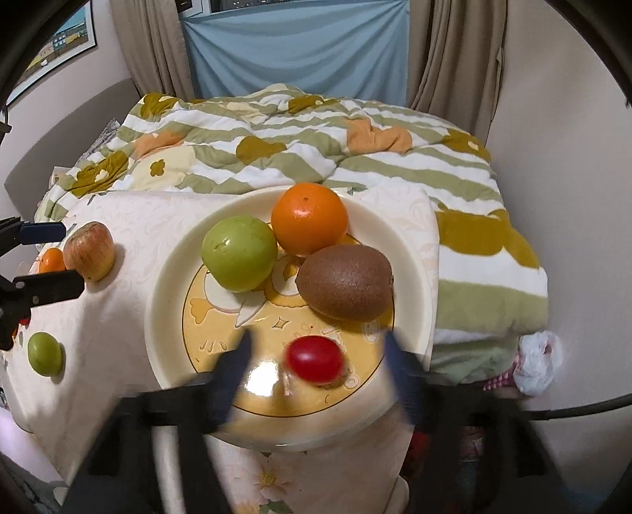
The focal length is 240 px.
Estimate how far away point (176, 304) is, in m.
0.170
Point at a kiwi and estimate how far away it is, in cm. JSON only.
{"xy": [345, 282], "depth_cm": 14.2}
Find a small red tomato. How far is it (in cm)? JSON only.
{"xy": [315, 360], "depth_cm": 12.5}
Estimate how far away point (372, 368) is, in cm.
14.7
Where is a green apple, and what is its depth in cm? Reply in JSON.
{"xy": [239, 254], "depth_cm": 14.7}
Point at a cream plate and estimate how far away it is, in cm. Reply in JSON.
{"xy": [166, 300], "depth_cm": 16.2}
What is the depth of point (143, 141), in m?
0.695
